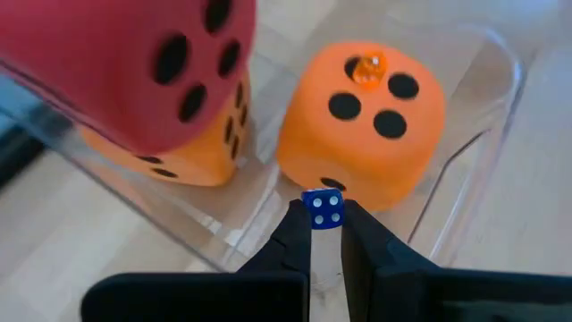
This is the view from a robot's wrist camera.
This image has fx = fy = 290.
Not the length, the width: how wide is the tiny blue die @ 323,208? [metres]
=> 0.012 m.
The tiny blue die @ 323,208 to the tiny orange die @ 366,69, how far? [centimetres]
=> 12.1 cm.
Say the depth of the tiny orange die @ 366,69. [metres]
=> 0.186 m.
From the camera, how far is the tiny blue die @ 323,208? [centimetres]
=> 10.0 cm.
